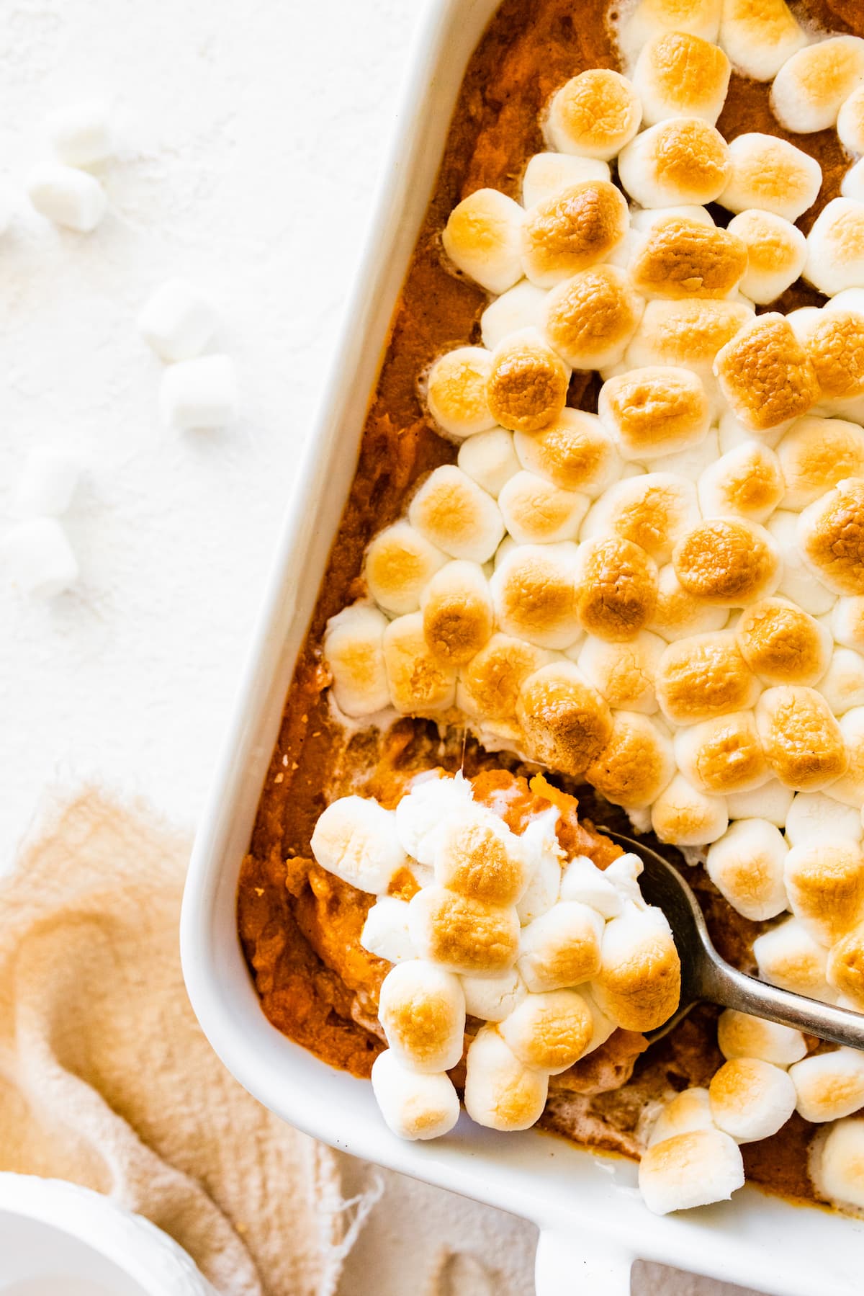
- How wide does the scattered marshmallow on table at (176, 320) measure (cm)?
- 1.1 centimetres
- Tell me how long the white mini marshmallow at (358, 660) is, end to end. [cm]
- 1.5 centimetres
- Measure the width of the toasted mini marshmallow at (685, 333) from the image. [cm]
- 1.1 centimetres
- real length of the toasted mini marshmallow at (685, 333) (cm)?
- 1.7 centimetres
